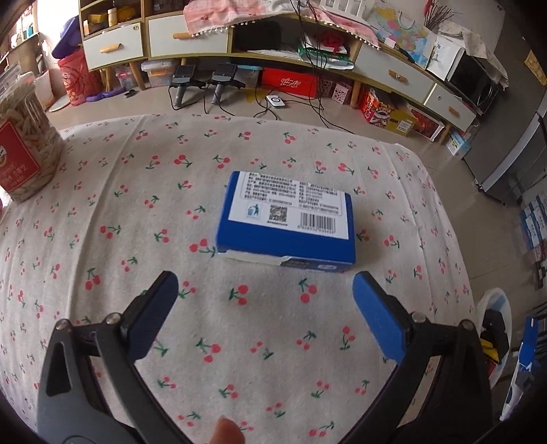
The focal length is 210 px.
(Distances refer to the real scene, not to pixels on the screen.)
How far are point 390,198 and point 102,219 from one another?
0.27 m

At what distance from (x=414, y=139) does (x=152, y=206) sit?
130.7cm

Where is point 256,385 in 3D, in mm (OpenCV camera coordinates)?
(-5, 106, 98)

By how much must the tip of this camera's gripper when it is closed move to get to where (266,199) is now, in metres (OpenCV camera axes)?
(0.002, -0.045, 0.007)

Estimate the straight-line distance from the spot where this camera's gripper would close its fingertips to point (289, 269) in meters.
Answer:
0.02

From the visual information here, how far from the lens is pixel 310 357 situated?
0.363ft

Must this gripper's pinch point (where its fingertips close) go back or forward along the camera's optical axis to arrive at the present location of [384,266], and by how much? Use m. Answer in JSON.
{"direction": "forward", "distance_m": 0.019}

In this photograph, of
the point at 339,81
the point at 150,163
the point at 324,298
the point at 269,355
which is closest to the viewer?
the point at 269,355

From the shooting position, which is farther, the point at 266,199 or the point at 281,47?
the point at 281,47

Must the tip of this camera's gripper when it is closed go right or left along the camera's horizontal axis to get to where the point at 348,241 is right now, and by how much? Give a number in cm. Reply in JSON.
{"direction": "right", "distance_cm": 5.5}

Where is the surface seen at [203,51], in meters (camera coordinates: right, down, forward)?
(-0.258, -0.695, 0.669)

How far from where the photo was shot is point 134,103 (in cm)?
74.8

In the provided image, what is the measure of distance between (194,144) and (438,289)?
0.28m

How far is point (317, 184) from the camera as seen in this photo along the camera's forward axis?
0.18 meters

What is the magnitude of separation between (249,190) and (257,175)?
14mm

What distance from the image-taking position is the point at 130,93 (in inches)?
30.81

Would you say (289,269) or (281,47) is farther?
(281,47)

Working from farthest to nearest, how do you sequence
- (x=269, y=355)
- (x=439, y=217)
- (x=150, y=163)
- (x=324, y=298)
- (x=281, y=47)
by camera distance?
(x=281, y=47) > (x=439, y=217) > (x=150, y=163) > (x=324, y=298) > (x=269, y=355)

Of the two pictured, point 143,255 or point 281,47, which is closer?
point 143,255

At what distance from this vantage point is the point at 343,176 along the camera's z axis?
19.2 centimetres

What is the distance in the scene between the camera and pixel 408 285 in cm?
14.2

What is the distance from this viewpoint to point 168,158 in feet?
0.57

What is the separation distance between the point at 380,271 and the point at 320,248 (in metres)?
0.07

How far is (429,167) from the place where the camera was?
81.3cm

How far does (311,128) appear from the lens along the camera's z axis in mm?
223

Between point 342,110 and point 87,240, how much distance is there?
3.554ft

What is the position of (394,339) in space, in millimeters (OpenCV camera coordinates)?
(50, 48, 59)
